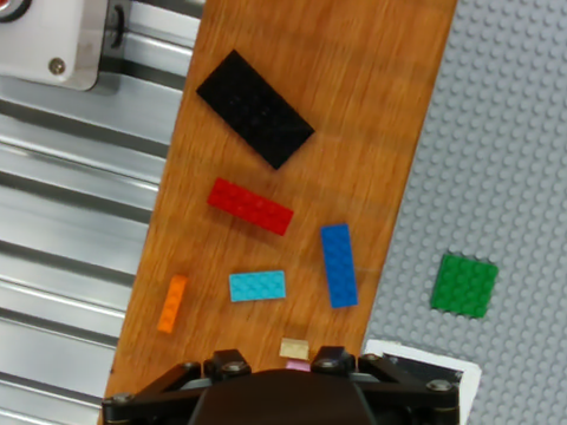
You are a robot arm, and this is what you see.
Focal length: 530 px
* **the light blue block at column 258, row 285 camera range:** 31.1 centimeters
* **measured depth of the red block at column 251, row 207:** 30.1 centimeters
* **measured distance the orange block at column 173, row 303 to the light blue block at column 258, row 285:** 5.0 centimeters
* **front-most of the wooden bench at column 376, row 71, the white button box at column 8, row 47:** the white button box
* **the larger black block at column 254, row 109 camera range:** 29.9 centimeters
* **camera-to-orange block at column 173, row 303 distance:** 30.8 centimeters
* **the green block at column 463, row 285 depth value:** 31.2 centimeters
